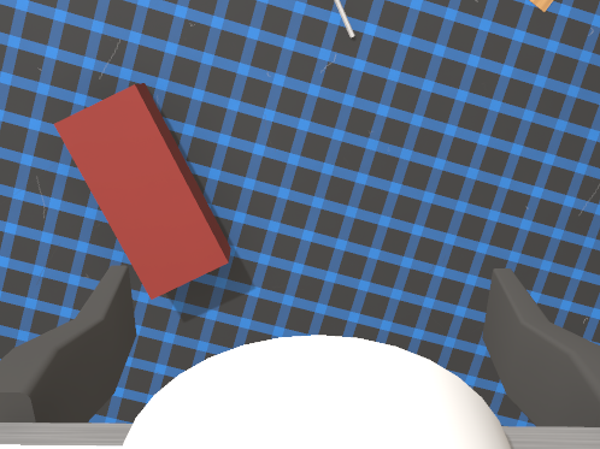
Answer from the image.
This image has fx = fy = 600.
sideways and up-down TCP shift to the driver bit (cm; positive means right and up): [+2.3, +3.5]
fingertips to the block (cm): 23.7
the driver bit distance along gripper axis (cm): 26.7
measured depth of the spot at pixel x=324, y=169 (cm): 40.8
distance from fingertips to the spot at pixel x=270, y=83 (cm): 25.6
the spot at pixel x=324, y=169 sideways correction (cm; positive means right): +1.5
